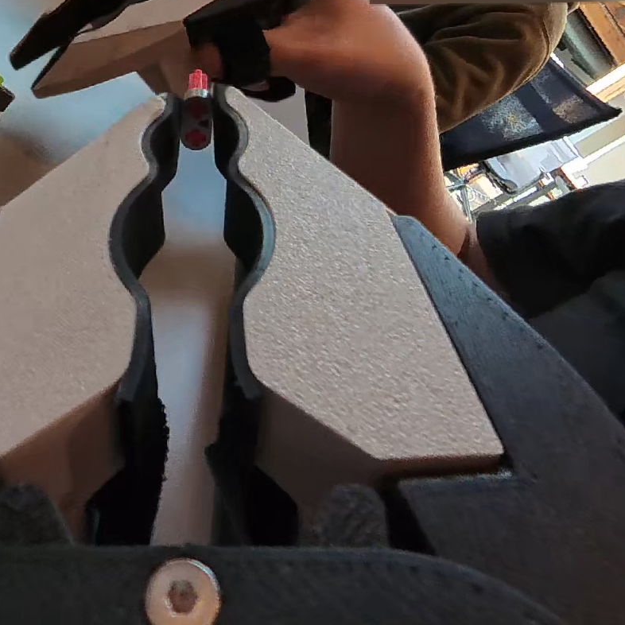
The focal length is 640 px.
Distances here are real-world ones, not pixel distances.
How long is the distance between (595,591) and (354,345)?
3.0 cm

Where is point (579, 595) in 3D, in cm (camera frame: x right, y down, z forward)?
(2.1, 2.2, 6.6)

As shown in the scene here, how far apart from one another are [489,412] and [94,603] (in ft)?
0.14

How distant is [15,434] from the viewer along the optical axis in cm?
6.7

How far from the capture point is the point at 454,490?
71mm

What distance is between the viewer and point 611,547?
6.9 cm

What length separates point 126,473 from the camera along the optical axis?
21.0 centimetres

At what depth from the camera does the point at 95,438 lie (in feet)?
0.24

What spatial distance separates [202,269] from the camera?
1.042ft

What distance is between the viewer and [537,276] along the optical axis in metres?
0.43

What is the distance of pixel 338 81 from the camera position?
0.30 m

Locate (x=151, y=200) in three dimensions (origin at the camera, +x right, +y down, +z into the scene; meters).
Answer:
(-0.026, -0.018, 0.101)

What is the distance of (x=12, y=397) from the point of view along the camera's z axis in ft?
0.23

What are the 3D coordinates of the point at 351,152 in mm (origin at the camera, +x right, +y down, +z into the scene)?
(22, -92, 361)
